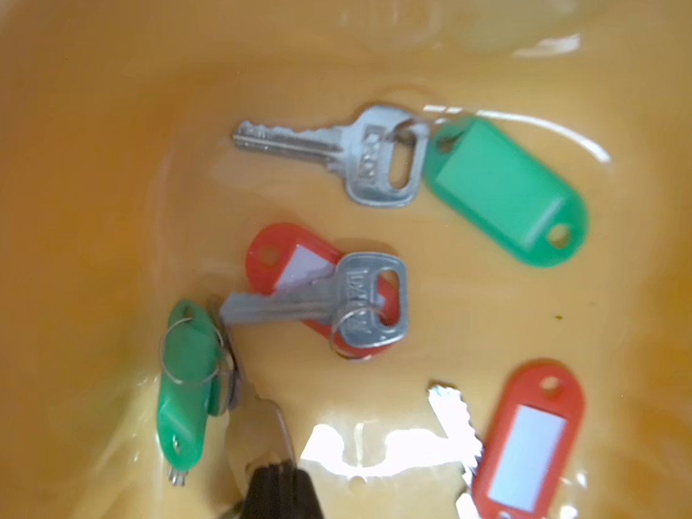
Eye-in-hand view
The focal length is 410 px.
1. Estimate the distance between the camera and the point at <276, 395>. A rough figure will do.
roughly 0.13 m
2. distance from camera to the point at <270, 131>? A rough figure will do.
roughly 0.11 m
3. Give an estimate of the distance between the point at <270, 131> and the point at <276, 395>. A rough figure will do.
roughly 0.08 m
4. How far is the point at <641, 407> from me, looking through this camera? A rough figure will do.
roughly 0.13 m
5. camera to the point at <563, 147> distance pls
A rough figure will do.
roughly 0.12 m
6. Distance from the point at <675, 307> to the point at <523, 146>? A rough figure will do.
roughly 0.05 m
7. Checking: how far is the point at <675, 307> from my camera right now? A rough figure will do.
roughly 0.12 m
